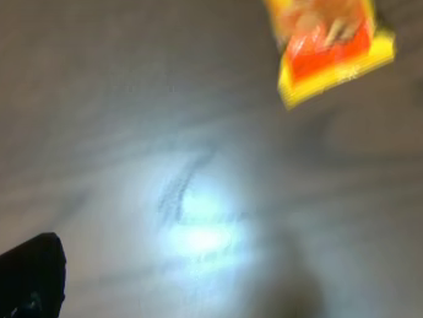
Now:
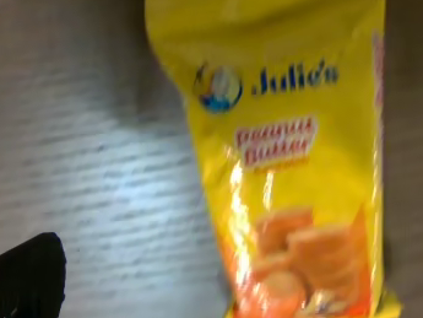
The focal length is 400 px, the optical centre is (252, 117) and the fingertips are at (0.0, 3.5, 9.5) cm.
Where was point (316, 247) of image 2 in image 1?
out of view
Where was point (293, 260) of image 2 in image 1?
[314, 4]
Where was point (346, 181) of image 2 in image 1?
out of view
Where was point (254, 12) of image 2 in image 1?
out of view
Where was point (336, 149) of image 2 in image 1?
out of view
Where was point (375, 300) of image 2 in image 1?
[371, 30]
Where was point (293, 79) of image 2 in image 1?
out of view
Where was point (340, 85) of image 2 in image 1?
out of view
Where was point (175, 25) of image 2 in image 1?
out of view
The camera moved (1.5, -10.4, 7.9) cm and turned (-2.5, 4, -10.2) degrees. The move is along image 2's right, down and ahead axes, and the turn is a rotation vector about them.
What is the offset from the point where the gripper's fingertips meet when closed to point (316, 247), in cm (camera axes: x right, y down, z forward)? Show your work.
Same point in image 1: out of view, so can't triangulate
Estimated depth ~ 11.9 cm
Right of the camera = (x - centre x) * depth / focal length = (316 - 252) * 11.9 / 400 = 1.9 cm
Down from the camera = (y - centre y) * depth / focal length = (247 - 117) * 11.9 / 400 = 3.9 cm
From the fingertips = (right, down, depth) - fingertips = (1.9, 3.9, 11.9) - (0.0, 3.5, 9.5) = (1.9, 0.4, 2.4) cm
Between the fingers? no
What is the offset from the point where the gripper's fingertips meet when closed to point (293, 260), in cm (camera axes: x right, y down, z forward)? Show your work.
Same point in image 1: (314, 4)
Lens distortion: small
Without the rotation = (314, 4) rotated by (2.5, -4, 10.2) degrees = (307, -3)
Shift in y = -3 - 260 = -263 px
Pixels from centre = -3 - 117 = -120 px
Depth = (focal length * move down - pixels from centre * move ahead) / shift = (400 * (-10.4) - (-120) * 7.9) / (-263) = (-4160 - (-948)) / (-263) = -3212 / (-263) = 12.2 cm
Right of the camera = (x - centre x) * depth / focal length = (293 - 252) * 12.2 / 400 = 1.3 cm
Down from the camera = (y - centre y) * depth / focal length = (260 - 117) * 12.2 / 400 = 4.4 cm
From the fingertips = (right, down, depth) - fingertips = (1.3, 4.4, 12.2) - (0.0, 3.5, 9.5) = (1.3, 0.9, 2.7) cm
Between the fingers? no
